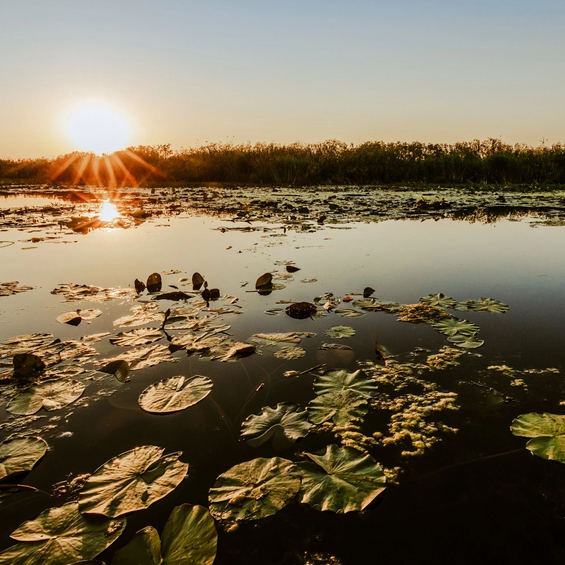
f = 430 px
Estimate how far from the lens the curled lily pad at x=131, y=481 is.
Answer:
By my estimate, the curled lily pad at x=131, y=481 is 0.924 metres from the camera.
